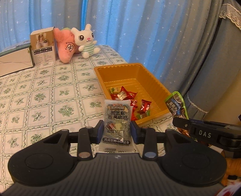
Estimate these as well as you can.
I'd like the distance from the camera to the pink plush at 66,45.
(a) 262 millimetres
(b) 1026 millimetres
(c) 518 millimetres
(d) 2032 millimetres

c

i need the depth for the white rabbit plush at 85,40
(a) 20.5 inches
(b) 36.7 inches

a

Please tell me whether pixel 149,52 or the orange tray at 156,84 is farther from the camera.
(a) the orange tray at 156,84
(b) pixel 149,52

b

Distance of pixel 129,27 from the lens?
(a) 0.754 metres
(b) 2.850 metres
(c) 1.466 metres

a

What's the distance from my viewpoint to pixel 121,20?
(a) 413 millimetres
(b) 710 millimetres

b

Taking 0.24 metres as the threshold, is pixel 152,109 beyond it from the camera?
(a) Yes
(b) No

a

